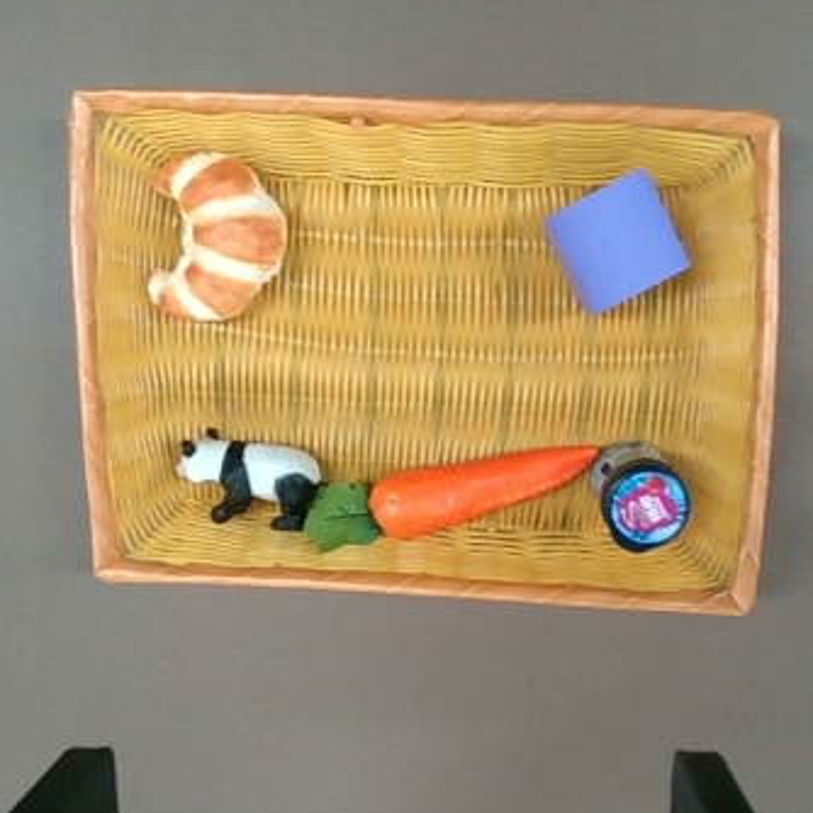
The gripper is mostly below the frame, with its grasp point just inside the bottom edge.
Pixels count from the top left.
Input: Give the depth of the basket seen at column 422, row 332 relative to the camera. Measure in centimeters.
Output: Approximately 59.2 centimeters
